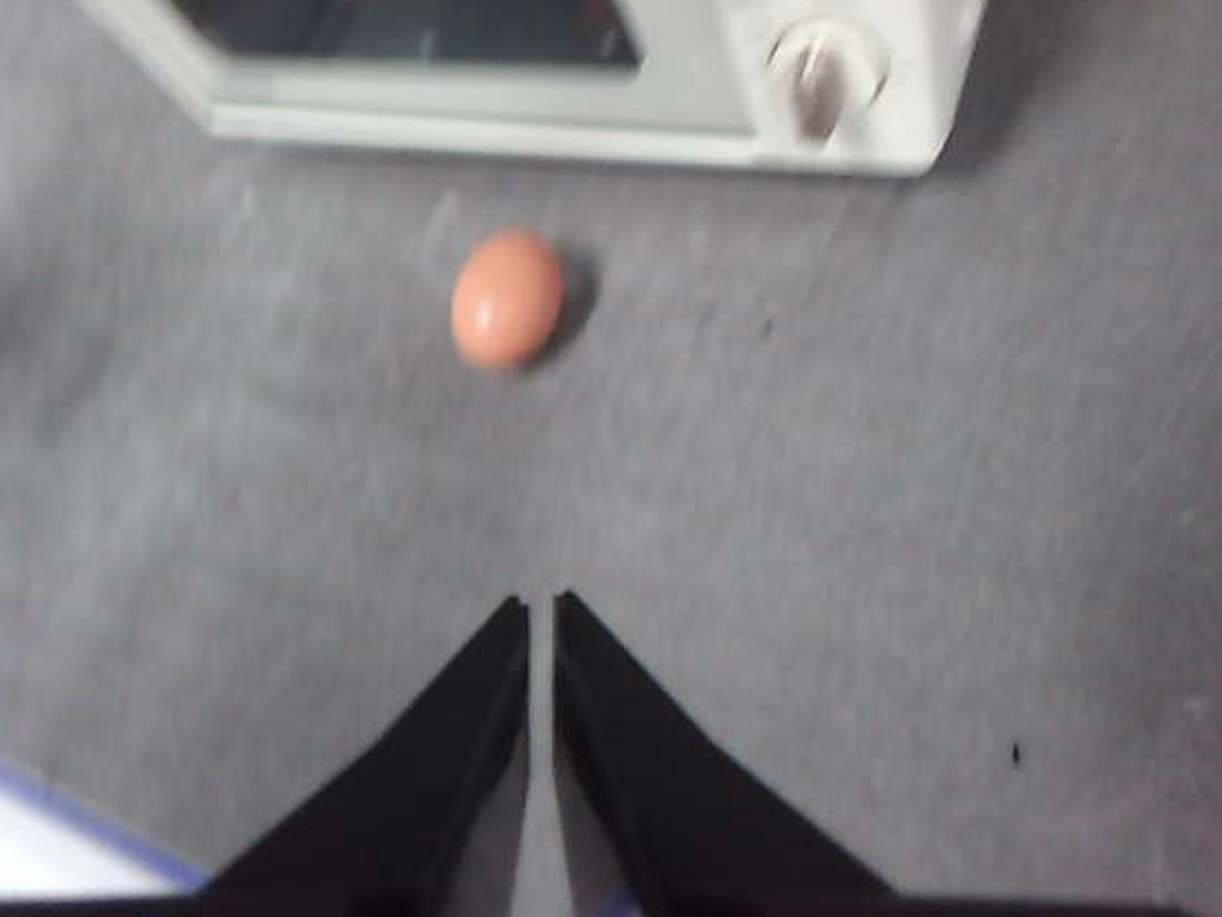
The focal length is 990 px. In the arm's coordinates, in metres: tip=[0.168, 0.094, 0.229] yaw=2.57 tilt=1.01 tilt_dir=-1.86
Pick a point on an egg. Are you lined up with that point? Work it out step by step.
Egg: pixel (506, 302)
Going straight down, the gripper lands at: (829, 864)
Offset right in the picture ≈ -0.085 m
Offset up in the picture ≈ 0.193 m
Picture right, in the arm's axes = (cos(yaw), sin(yaw)) = (cos(2.57), sin(2.57)) = (-0.841, 0.541)
Picture up, in the arm's axes = (-sin(yaw), cos(yaw)) = (-0.541, -0.841)
Move = offset right * picture right + offset up * picture up = -0.085 * (-0.841, 0.541) + 0.193 * (-0.541, -0.841) = (-0.033, -0.208) m
New position = tip + move = (0.168, 0.094) + (-0.033, -0.208) = (0.135, -0.114) m
Distance to move = sqrt((-0.033)^2 + (-0.208)^2) = 0.211 m
Lined up (within 0.02 m)? 0.211 >= 0.02, so no
